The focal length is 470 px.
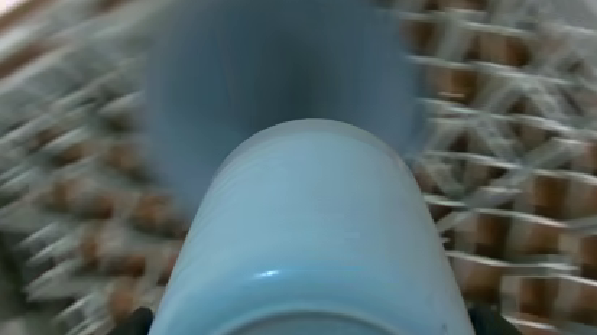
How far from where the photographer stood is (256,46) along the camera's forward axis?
11.50 inches

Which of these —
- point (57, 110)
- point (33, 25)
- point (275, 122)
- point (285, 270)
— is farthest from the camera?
point (57, 110)

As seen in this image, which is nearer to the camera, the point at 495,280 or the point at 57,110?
the point at 495,280

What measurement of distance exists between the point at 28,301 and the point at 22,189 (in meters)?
0.094

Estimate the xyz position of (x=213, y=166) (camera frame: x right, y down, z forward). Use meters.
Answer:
(-0.050, 0.000, 0.277)

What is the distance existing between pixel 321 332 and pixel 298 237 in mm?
15

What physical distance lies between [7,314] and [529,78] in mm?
418

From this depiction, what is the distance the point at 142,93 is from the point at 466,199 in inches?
9.62

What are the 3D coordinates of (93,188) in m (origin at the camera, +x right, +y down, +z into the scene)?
(-0.167, 0.017, 0.383)

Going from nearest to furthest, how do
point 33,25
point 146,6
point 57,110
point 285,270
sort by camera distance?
point 285,270 < point 33,25 < point 146,6 < point 57,110

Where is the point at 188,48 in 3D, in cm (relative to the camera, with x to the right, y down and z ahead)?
(-6.8, -7.4, 29.5)

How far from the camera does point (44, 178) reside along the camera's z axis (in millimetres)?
386

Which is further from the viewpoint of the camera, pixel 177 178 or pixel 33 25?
pixel 33 25

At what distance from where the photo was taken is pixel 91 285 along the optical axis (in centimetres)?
36.3

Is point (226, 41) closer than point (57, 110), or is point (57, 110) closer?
point (226, 41)

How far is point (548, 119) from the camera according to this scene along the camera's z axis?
1.175 ft

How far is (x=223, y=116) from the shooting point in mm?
282

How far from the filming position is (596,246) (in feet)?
1.125

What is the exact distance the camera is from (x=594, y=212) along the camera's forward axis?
0.347 m

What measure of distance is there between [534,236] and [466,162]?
0.074 meters

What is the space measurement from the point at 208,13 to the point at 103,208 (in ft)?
0.603

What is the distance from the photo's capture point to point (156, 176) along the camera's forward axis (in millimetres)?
295

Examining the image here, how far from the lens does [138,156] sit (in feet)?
1.264
